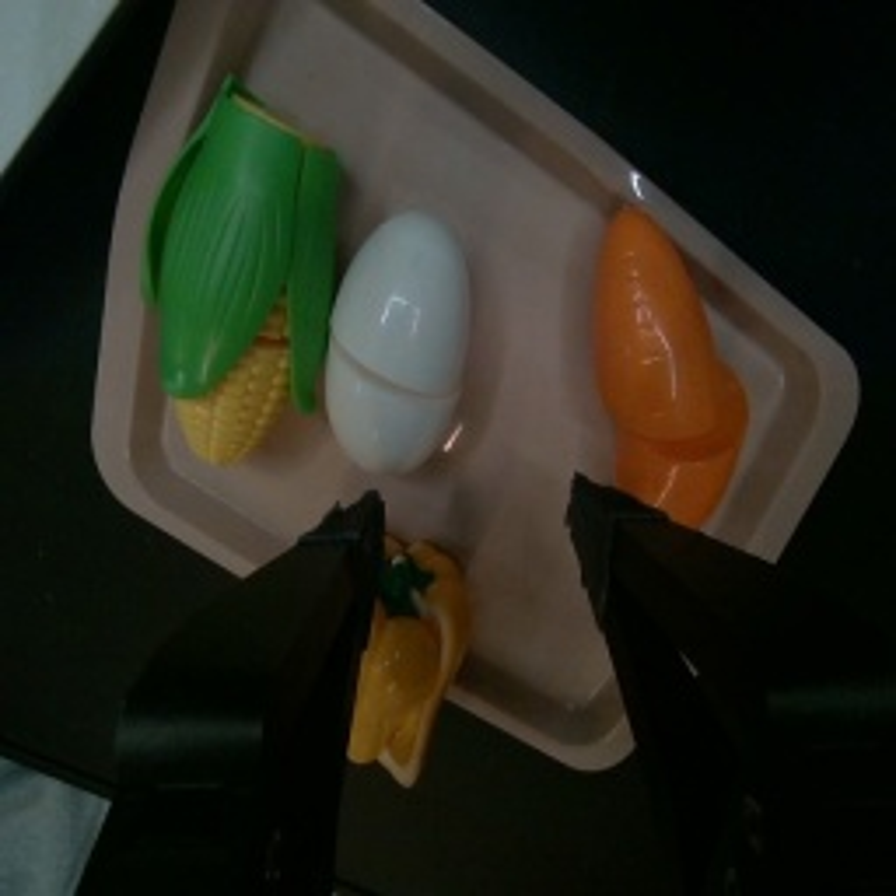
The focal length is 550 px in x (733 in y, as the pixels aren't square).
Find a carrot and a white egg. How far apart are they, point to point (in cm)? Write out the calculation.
Carrot: at (656, 351), depth ≈ 15.4 cm
White egg: at (400, 337), depth ≈ 14.5 cm
Offset in the image plane ≈ 7.1 cm
Depth offset = 15.4 - 14.5 = 0.9 cm
Straight-line distance = √(offset in the image plane² + depth offset²) = √(7.1² + 0.9²) = 7.2 cm
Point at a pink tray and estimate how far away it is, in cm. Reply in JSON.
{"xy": [530, 211], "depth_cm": 16.6}
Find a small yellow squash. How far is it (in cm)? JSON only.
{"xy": [407, 666], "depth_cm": 16.1}
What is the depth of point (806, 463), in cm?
17.9
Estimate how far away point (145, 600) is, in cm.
21.3
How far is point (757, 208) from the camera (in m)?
0.165
